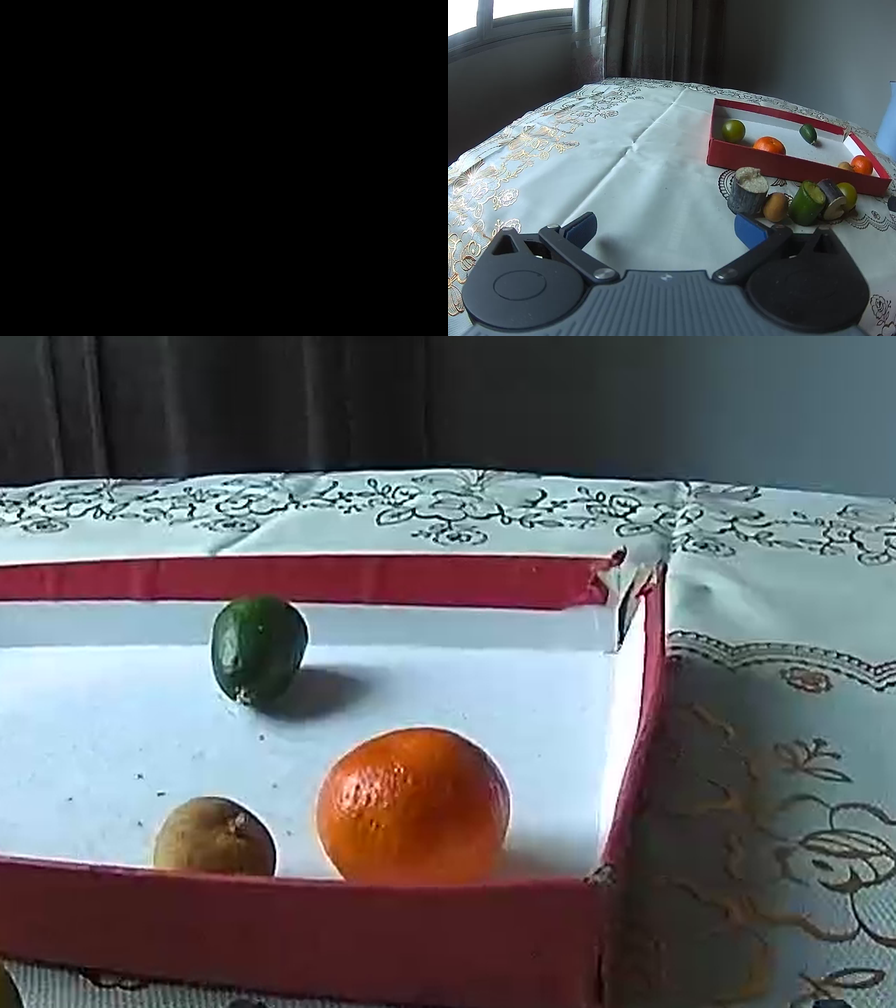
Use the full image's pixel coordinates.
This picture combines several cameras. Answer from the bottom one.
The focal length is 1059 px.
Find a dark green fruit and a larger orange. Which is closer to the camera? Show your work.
Dark green fruit: pixel (260, 650), depth ≈ 32.5 cm
Larger orange: pixel (415, 806), depth ≈ 22.7 cm
Depths: 22.7 < 32.5
Answer: larger orange
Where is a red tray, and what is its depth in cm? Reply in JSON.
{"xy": [102, 921], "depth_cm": 20.8}
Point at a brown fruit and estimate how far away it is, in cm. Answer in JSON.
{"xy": [215, 837], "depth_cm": 22.9}
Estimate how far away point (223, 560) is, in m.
0.37
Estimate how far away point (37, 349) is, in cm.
82.7
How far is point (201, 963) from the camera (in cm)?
21.2
